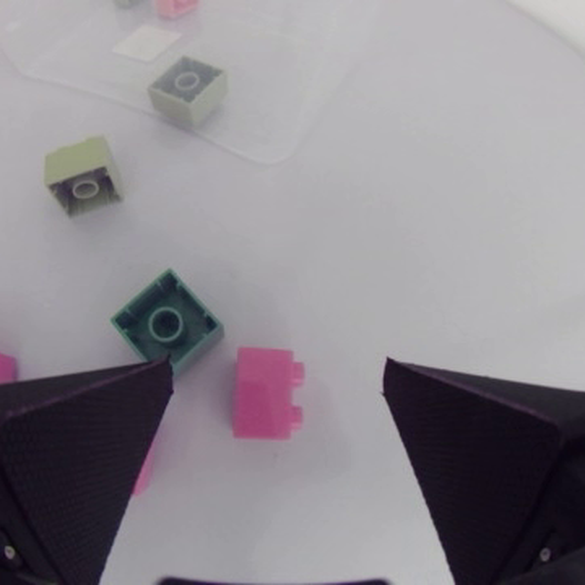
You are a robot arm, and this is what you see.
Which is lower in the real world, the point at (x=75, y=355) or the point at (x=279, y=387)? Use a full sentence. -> The one that's lower is the point at (x=75, y=355).
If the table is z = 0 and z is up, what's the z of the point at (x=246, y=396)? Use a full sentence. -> Relative to the table, the height of the point at (x=246, y=396) is 0.030 m.
